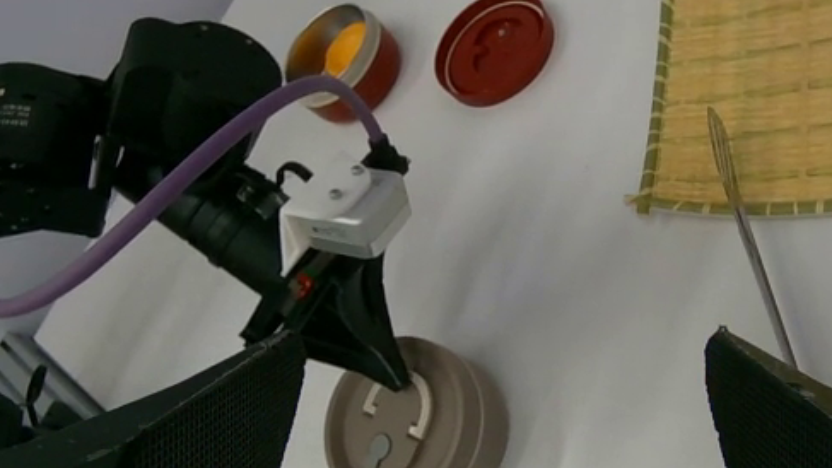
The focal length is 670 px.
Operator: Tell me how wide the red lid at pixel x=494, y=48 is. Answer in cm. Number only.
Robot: 11.3
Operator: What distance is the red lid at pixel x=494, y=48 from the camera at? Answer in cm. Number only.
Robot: 61.7
